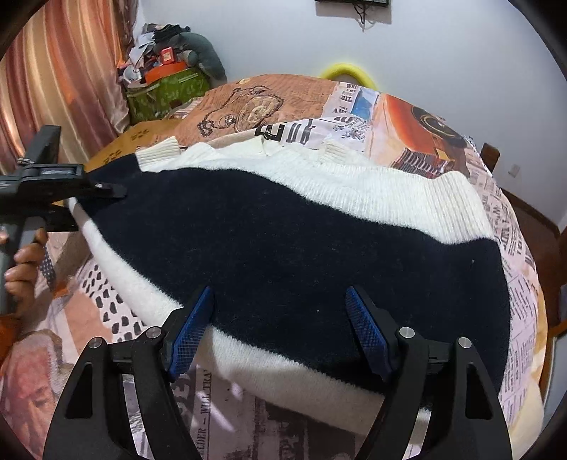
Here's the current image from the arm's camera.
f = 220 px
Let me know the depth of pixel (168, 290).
115 mm

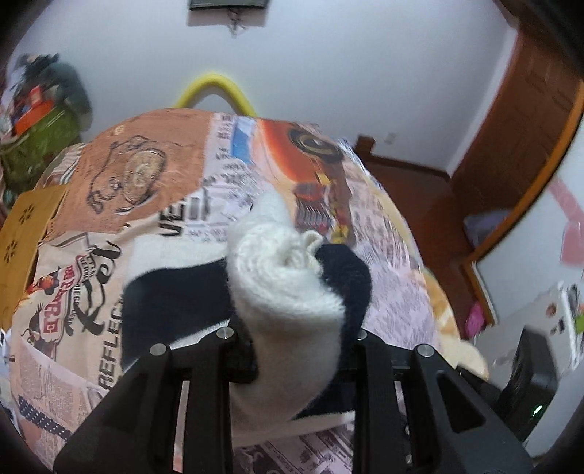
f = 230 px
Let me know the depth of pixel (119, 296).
226 mm

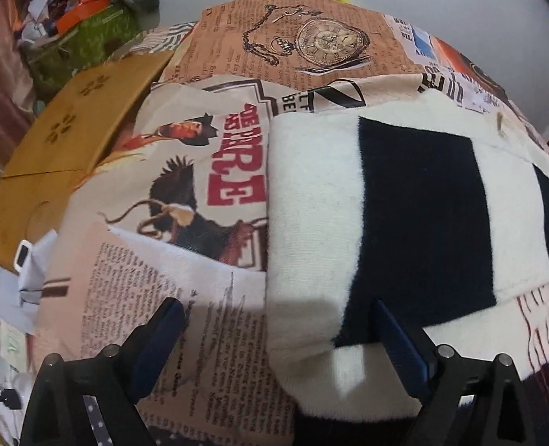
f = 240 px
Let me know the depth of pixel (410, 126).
171 mm

